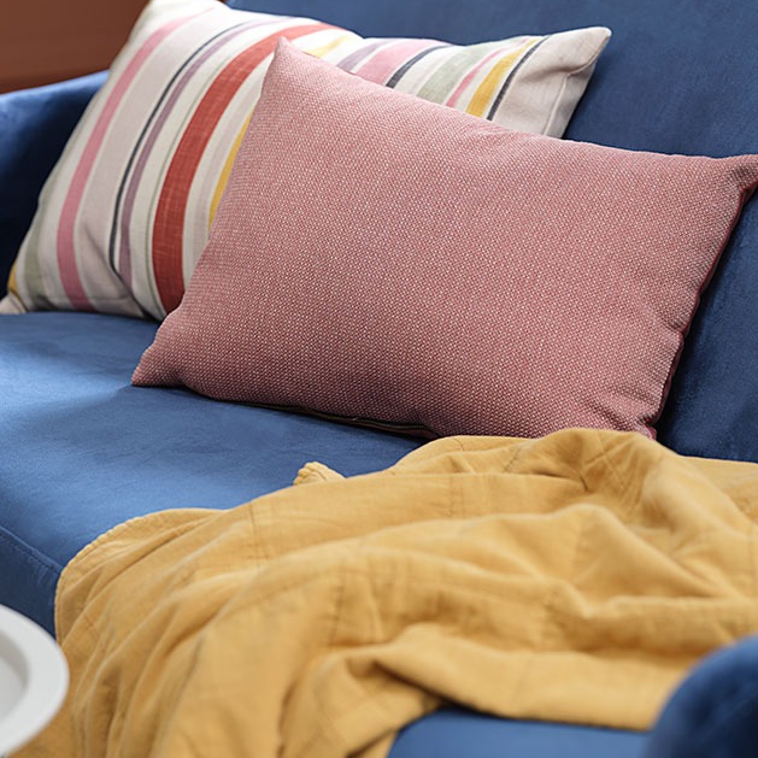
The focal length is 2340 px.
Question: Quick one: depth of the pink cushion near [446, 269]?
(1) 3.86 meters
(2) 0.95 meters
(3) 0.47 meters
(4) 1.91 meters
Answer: 4

